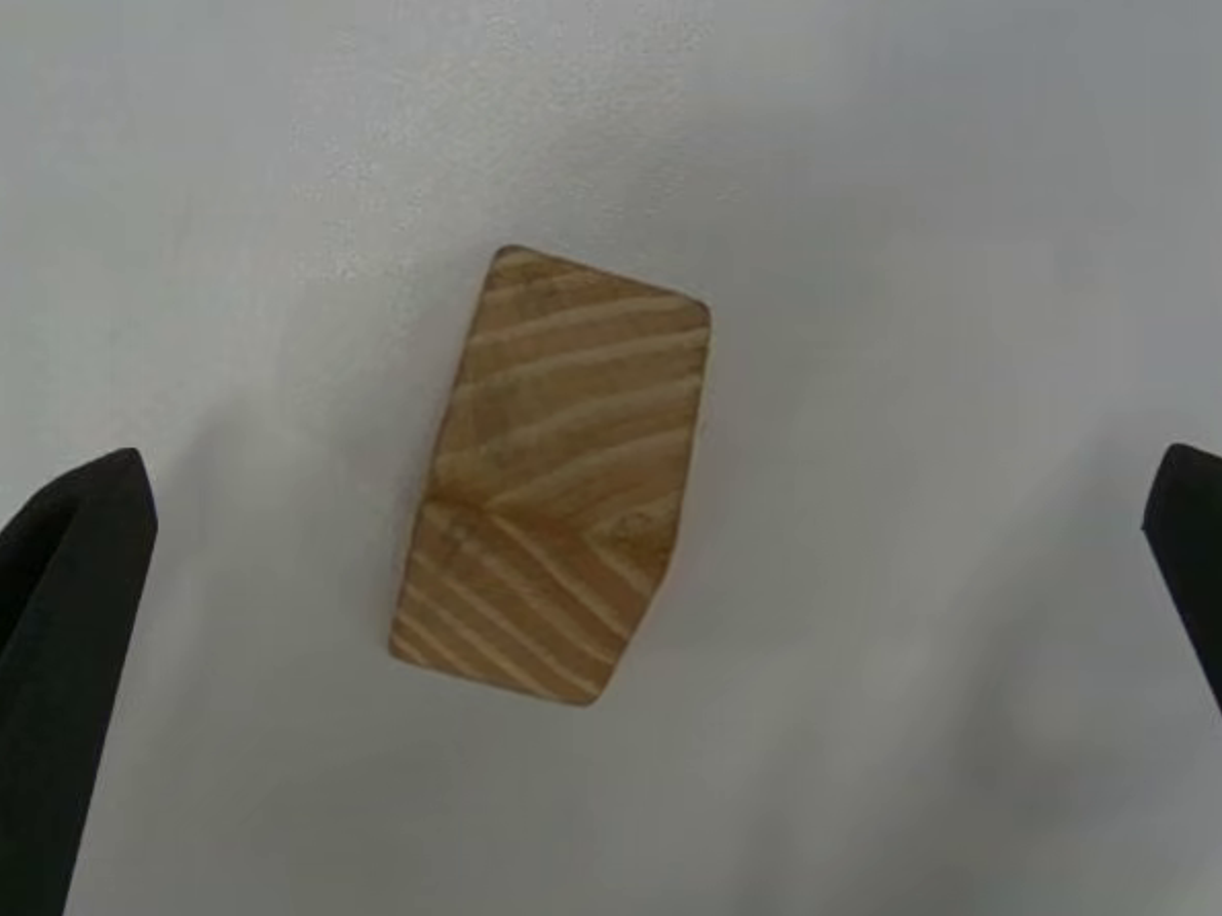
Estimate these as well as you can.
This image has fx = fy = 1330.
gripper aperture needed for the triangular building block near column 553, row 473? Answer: approx. 25 millimetres
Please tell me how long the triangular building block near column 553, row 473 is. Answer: approx. 48 millimetres
